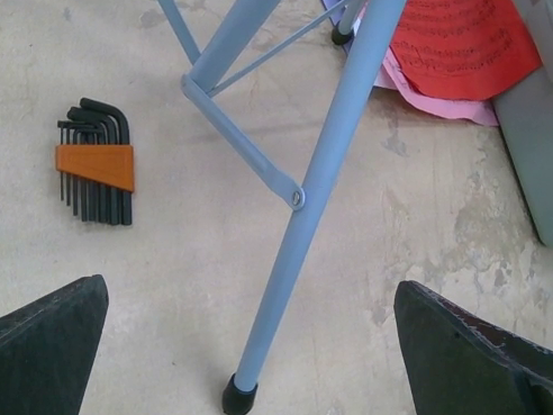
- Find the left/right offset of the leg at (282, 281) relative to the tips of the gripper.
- right by 1.2 centimetres
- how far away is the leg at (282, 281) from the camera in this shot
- 24.1 centimetres
